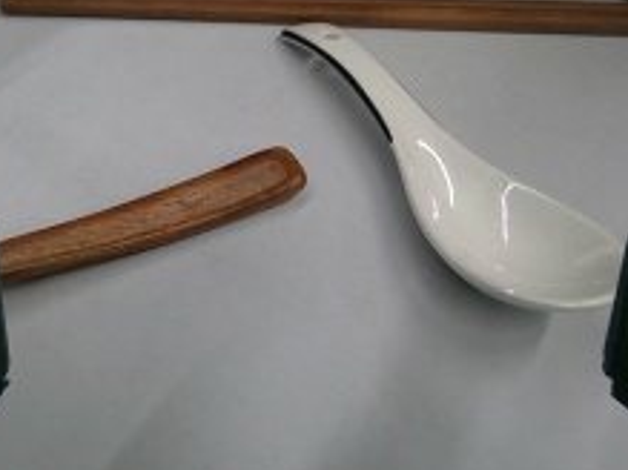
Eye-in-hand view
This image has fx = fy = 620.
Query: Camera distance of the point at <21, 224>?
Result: 14.7 cm
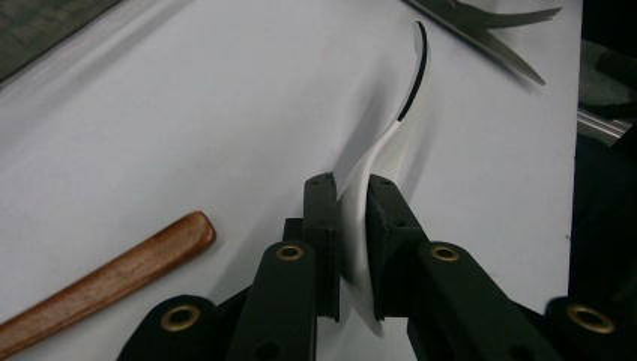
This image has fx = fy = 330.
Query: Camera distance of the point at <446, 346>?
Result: 5.9 cm
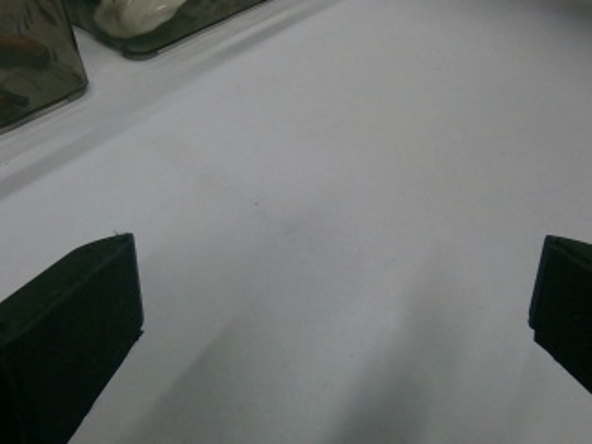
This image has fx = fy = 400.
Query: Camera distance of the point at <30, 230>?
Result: 13.5 cm
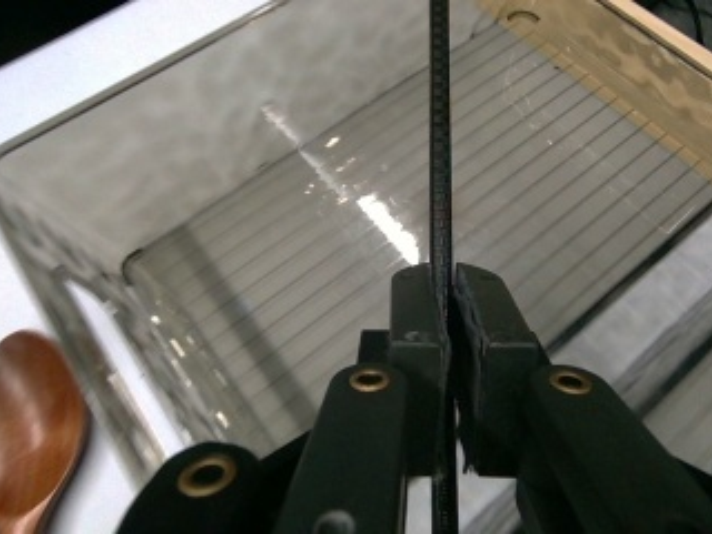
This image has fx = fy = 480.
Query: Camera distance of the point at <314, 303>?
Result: 20.8 cm
